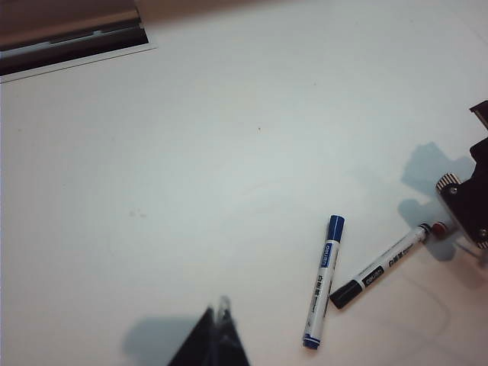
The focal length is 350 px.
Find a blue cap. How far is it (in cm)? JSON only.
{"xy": [336, 224], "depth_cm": 39.6}
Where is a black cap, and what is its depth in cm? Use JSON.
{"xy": [346, 293], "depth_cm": 35.9}
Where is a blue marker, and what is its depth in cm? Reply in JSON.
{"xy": [314, 325], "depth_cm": 34.3}
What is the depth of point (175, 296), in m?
0.364
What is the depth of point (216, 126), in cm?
47.4
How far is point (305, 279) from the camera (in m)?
0.377
